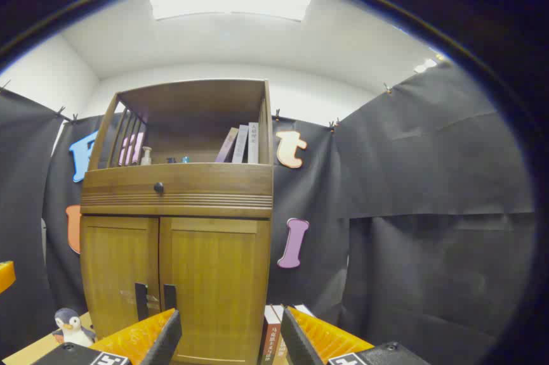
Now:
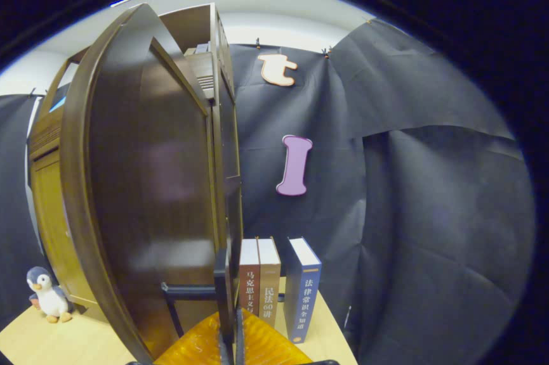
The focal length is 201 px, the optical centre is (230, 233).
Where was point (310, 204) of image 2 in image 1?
[301, 274]
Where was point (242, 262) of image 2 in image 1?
[269, 322]
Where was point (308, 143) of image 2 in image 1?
[306, 224]
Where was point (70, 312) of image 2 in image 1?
hidden
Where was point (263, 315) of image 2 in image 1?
[275, 358]
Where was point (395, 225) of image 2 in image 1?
[369, 289]
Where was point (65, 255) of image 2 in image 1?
[113, 309]
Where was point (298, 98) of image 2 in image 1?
[303, 181]
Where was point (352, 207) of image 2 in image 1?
[335, 275]
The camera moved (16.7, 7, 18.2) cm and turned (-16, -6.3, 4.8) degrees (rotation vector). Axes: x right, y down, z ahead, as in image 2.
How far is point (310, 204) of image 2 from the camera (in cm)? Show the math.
Same point in image 1: (301, 274)
Lens distortion: too large to triangulate
Depth by eye ≈ 85.9 cm
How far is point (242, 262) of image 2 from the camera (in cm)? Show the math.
Same point in image 1: (269, 322)
Lens distortion: too large to triangulate
Depth by eye ≈ 39.2 cm
